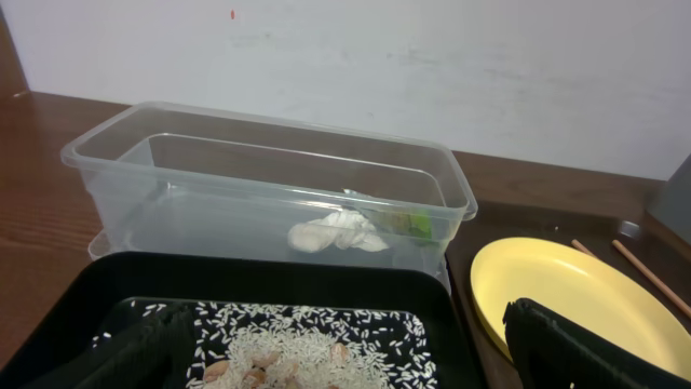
| end effector lateral offset to the pale-yellow plate @ (536, 269) | 19.5 centimetres right |
| the pale-yellow plate @ (536, 269) approach-axis distance ahead of gripper | 22.0 centimetres |
